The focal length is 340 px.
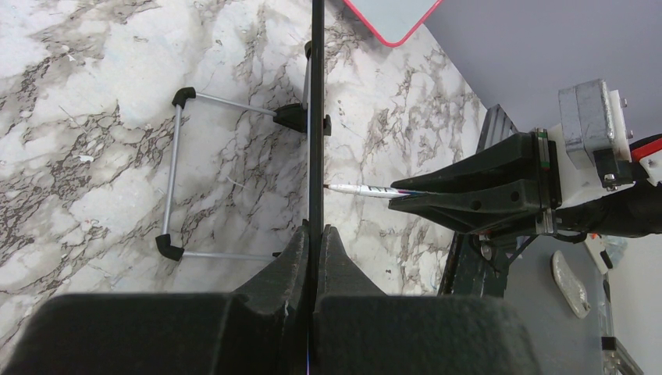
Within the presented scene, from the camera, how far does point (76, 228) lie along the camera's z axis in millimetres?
239

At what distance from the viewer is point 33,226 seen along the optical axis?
0.225m

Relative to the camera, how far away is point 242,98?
0.360 meters

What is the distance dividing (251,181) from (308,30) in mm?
244

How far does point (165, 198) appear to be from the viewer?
283 mm

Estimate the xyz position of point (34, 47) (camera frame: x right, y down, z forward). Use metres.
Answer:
(-0.228, -0.110, 0.256)

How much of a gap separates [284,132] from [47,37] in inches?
8.41

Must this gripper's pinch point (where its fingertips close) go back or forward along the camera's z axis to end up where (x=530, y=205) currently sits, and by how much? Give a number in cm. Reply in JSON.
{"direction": "forward", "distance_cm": 7.9}

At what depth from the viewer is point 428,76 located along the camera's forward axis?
2.070 feet

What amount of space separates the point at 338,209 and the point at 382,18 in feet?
1.003

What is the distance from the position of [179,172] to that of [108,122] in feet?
0.215

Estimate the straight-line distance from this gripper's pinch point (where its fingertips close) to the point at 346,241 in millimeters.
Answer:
247

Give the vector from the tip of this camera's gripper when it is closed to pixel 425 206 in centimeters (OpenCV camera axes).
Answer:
(8.9, -0.5, 15.1)

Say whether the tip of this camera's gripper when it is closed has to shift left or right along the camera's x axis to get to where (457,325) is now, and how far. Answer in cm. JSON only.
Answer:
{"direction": "right", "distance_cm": 1.9}

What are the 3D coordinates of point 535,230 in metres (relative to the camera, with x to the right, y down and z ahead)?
(0.151, 0.029, 0.252)

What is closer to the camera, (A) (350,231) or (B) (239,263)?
(B) (239,263)

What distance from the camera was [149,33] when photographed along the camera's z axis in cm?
31.5

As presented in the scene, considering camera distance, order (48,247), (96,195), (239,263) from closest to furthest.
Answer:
(48,247), (96,195), (239,263)

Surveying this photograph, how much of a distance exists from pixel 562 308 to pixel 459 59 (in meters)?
0.570

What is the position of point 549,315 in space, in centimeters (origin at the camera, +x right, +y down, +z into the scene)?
(41.9, 24.0, 64.9)

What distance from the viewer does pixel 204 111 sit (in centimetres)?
32.8

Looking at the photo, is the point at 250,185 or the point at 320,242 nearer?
the point at 320,242

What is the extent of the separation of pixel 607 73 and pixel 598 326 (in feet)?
1.869

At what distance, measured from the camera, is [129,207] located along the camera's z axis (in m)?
0.264

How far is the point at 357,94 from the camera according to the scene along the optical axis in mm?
483

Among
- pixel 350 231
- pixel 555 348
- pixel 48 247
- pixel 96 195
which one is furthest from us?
pixel 555 348

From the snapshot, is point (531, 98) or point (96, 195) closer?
point (96, 195)
